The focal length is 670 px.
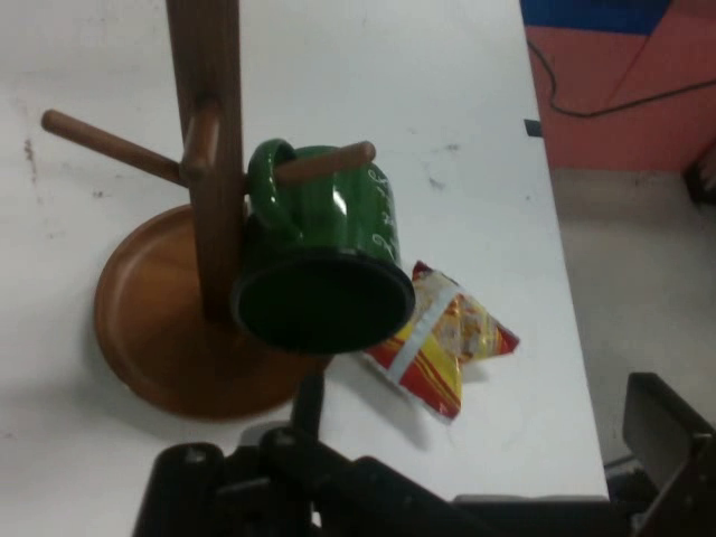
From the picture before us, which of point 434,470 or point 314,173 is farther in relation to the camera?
point 434,470

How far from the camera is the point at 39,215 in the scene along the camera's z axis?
44.9 centimetres

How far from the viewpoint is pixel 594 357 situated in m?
1.15

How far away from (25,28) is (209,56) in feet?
1.23

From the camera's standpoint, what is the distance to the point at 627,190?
4.383 feet

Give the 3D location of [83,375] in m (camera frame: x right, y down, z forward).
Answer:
(-0.162, 0.063, 0.401)

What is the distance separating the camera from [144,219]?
45.9 centimetres

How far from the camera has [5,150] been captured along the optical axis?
0.47 meters

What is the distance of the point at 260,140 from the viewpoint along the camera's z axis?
0.51m

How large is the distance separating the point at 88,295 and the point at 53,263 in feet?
0.11

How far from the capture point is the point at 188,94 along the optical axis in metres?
0.25

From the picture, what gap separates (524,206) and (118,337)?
30.4cm

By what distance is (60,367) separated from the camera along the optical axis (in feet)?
1.32

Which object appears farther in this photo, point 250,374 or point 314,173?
point 250,374

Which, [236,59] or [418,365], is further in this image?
[418,365]

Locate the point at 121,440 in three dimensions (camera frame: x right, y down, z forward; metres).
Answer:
(-0.134, 0.098, 0.386)

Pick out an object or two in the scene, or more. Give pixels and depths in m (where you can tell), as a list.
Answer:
- green enamel mug [322,270]
- wooden mug tree [205,134]: 0.216 m

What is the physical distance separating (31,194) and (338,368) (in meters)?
0.24
